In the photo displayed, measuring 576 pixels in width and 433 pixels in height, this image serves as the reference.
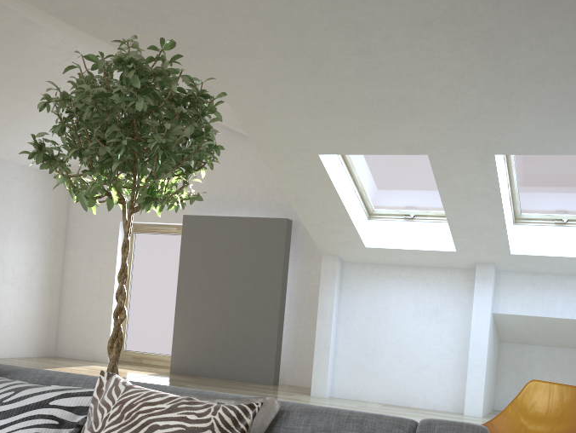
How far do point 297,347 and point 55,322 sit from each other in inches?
159

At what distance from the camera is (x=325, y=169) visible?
24.4ft

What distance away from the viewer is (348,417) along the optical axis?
87.4 inches

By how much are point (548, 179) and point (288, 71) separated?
9.48 ft

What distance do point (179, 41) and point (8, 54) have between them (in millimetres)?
3048

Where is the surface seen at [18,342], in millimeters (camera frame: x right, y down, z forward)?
(-3938, 1832, 10993)

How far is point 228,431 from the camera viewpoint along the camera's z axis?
6.59 ft

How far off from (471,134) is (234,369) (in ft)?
17.0

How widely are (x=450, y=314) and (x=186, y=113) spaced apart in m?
6.10

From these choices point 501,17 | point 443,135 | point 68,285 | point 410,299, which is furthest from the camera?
point 68,285

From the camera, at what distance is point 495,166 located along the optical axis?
22.2 ft

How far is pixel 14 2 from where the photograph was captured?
674 centimetres

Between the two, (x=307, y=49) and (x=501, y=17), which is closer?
(x=501, y=17)

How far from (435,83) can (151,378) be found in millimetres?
5460

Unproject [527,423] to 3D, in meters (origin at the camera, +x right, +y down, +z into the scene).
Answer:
(1.27, 1.09, 3.89)

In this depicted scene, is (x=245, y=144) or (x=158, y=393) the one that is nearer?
(x=158, y=393)

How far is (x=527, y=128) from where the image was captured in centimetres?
619

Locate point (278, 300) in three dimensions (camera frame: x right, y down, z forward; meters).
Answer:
(-0.13, 1.12, 10.06)

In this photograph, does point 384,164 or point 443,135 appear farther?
point 384,164

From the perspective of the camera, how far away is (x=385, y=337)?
29.1ft

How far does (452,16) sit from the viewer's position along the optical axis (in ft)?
17.6

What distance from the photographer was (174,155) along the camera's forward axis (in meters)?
2.93

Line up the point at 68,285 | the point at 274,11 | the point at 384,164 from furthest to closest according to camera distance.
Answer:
1. the point at 68,285
2. the point at 384,164
3. the point at 274,11
